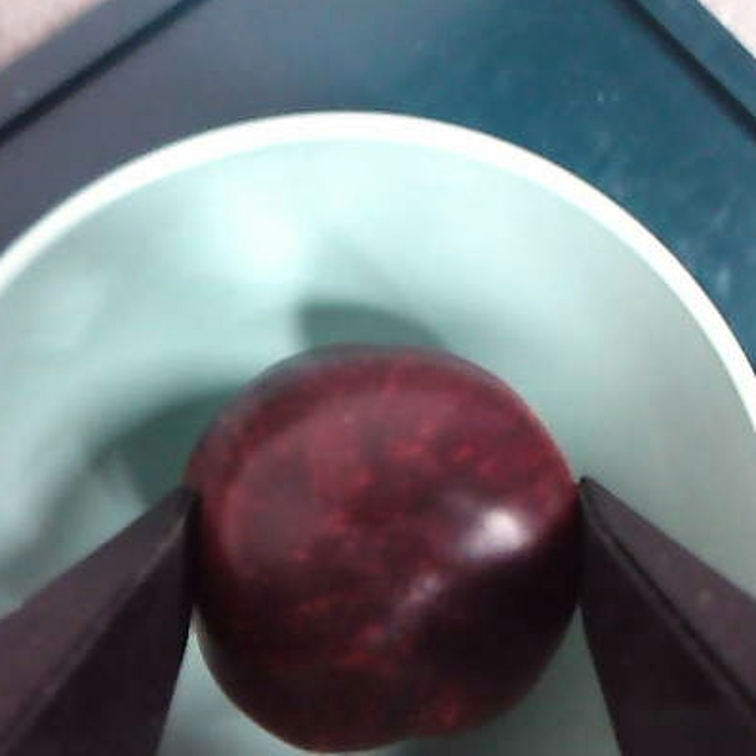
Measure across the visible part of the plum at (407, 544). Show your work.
Actual size ≈ 4.9 cm
Opposite edges: (197, 559), (578, 532)
Size in pixels = √((578 − 197)² + (559 − 532)²) = 382 px
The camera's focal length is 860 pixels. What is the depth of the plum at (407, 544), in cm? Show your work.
Depth = focal length × actual size ÷ size in pixels = 860 × 4.9 ÷ 382 = 11.0 cm
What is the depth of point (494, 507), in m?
0.11
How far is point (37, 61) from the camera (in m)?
0.18
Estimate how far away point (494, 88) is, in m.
0.20
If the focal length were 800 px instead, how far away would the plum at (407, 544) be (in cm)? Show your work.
Depth = focal length × actual size ÷ size in pixels = 800 × 4.9 ÷ 382 = 10.3 cm
